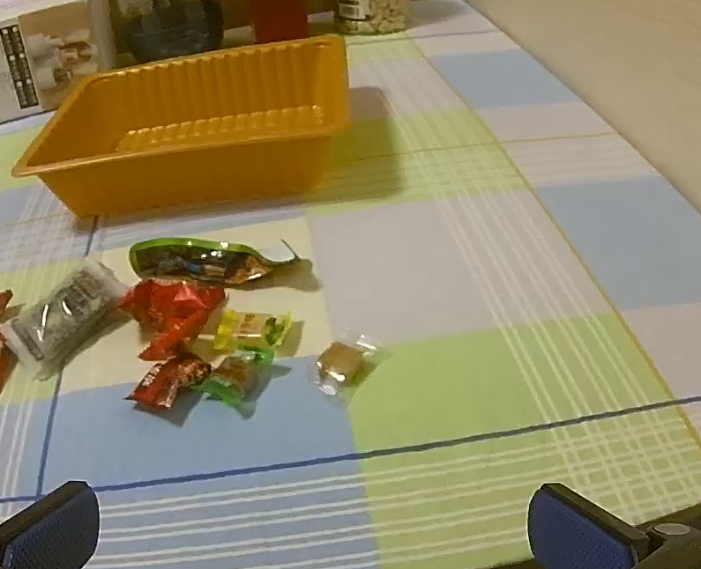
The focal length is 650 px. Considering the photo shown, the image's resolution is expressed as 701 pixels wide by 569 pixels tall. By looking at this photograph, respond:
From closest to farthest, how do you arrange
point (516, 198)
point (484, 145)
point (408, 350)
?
point (408, 350)
point (516, 198)
point (484, 145)

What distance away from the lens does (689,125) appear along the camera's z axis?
0.450 metres

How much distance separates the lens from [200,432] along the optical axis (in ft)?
1.112

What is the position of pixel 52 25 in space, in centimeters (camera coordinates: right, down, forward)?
(-33.5, -30.3, 66.1)

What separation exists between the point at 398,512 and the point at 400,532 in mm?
11

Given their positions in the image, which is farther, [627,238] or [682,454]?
[627,238]

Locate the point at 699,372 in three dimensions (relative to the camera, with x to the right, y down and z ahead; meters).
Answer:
(0.200, 0.047, 0.338)

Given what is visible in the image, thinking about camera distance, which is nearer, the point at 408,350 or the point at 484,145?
the point at 408,350

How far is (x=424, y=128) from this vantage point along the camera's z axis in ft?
1.913

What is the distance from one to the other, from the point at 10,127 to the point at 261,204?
16.25 inches

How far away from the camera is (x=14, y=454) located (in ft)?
1.099

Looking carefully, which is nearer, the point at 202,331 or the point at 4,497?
the point at 4,497

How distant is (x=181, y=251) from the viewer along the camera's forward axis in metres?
0.418

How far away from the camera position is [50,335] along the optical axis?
38.6cm

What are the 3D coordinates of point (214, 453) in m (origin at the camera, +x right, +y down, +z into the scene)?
(-0.070, 0.087, 0.328)

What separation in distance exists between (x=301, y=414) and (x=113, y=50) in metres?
0.601

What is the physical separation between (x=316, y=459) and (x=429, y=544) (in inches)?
2.93

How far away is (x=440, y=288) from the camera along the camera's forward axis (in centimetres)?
41.3

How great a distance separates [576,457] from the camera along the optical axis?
0.306 m

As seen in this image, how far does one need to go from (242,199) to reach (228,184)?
0.063 feet

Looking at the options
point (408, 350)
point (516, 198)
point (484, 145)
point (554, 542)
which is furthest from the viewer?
point (484, 145)

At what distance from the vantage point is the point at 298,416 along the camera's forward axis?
13.47 inches

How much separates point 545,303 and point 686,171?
0.634ft
